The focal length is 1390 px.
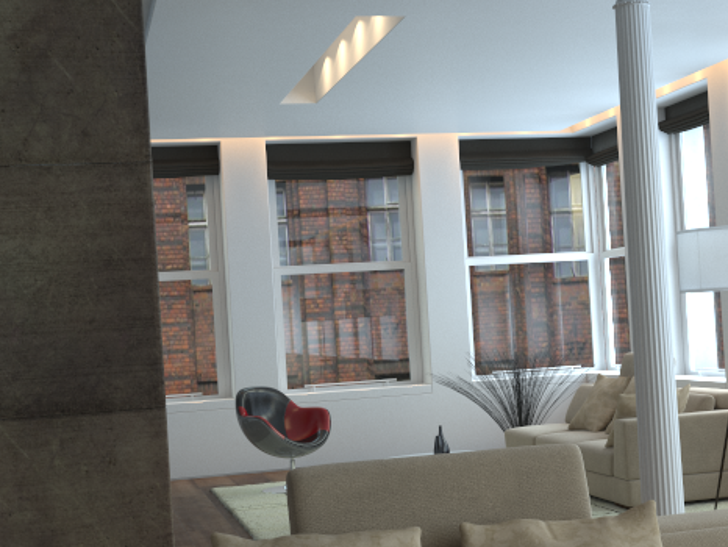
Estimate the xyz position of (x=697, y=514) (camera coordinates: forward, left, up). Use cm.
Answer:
(384, -94, -68)

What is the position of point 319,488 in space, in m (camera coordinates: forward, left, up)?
(3.49, 0.11, -0.54)

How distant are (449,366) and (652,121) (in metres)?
7.24

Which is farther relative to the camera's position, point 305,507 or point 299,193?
point 299,193

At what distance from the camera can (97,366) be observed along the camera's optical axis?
5.69 m

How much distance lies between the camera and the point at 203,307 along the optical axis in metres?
12.9

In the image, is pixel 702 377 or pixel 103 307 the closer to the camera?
pixel 103 307

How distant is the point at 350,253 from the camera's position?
520 inches

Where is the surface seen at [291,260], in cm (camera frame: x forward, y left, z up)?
(1310, 67, 12)

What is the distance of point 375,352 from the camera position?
43.2 ft

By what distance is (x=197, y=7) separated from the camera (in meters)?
7.38

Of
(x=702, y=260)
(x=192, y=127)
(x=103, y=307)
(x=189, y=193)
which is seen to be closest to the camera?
(x=103, y=307)

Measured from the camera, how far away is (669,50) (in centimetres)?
921

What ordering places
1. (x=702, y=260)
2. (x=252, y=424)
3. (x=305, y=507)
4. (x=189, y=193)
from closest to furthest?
(x=305, y=507) → (x=702, y=260) → (x=252, y=424) → (x=189, y=193)

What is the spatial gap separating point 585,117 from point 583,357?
2578 millimetres

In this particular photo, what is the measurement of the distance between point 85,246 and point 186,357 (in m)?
7.20

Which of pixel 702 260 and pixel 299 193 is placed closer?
pixel 702 260

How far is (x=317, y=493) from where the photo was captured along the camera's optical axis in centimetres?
348

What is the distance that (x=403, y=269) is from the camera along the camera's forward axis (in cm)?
1327

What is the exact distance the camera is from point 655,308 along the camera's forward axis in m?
5.85

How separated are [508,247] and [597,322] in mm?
1172

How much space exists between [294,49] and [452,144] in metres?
4.65

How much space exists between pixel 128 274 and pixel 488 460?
253 cm
